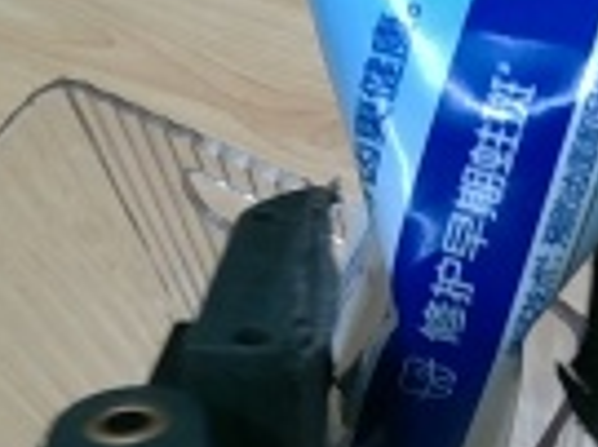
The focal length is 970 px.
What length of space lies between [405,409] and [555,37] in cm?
3.2

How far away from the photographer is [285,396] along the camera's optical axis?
0.237 ft

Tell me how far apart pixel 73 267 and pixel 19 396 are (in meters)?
0.029

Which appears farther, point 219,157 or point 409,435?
point 219,157

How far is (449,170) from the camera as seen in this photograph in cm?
7.1

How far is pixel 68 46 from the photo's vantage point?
374mm

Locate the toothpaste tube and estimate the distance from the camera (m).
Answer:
(511, 108), 0.069 m

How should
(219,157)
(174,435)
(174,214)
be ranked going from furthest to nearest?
(174,214) > (219,157) > (174,435)

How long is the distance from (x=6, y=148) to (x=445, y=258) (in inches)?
4.56

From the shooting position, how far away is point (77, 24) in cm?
38.1

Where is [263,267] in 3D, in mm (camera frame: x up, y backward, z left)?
(-4, -85, 3)

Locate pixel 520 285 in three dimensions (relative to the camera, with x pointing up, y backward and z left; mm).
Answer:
(-5, -71, -17)

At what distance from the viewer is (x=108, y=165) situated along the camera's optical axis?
18.3cm

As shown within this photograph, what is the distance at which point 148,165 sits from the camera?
0.173m

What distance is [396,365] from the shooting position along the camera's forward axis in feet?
0.253

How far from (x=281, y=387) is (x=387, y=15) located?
0.029 metres

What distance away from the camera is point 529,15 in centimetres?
6.8
